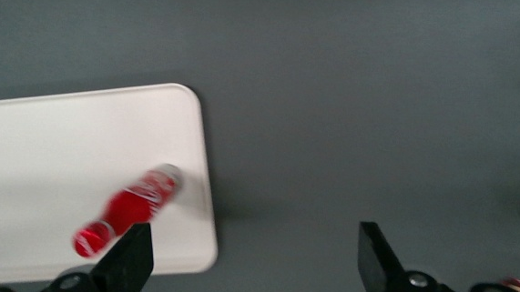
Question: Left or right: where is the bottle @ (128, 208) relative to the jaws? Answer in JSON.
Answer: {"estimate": "left"}

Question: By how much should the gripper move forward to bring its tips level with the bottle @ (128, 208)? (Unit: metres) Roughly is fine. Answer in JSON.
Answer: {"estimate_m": 0.21}

